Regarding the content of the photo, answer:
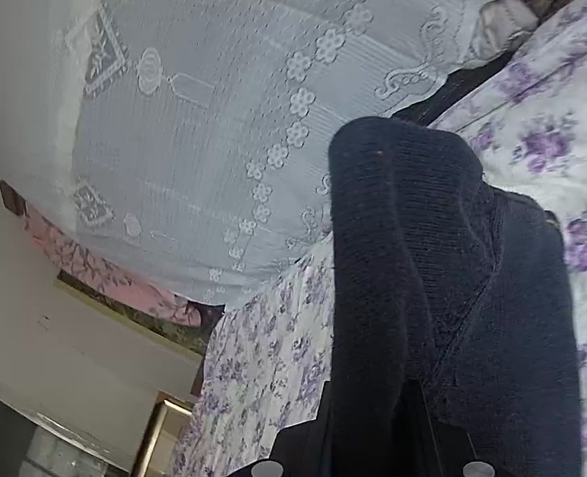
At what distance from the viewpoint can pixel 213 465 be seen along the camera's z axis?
27.95 inches

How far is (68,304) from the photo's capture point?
1674 mm

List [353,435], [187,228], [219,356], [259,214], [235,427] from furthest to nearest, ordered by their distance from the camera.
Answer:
1. [219,356]
2. [187,228]
3. [259,214]
4. [235,427]
5. [353,435]

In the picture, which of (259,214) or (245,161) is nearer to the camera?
(245,161)

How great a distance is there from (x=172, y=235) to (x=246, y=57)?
0.519 metres

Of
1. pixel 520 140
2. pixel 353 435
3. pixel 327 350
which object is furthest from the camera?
pixel 327 350

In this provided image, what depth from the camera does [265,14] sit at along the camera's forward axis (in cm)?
51.1

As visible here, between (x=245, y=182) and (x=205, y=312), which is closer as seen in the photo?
(x=245, y=182)

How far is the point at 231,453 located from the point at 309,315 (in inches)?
12.06

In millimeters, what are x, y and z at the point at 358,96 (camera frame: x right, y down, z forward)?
(86, -207, 562)

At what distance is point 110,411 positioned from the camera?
157.7cm

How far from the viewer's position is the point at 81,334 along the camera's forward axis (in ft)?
5.423

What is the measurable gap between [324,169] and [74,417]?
1.589m

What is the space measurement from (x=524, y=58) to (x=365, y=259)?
0.321 metres

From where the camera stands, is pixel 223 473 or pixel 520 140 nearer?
pixel 520 140

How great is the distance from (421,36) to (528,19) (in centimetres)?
13.4

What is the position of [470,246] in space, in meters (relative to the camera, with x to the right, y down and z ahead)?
(0.053, 0.002, 0.114)

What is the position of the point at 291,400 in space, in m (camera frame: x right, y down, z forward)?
(-0.008, 0.207, 0.500)

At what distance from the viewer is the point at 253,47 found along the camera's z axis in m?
0.557

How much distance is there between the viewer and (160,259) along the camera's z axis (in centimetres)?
107.9

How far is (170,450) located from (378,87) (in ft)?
5.505

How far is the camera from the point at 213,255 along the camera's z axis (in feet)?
3.259

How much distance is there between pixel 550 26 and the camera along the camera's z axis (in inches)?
11.75
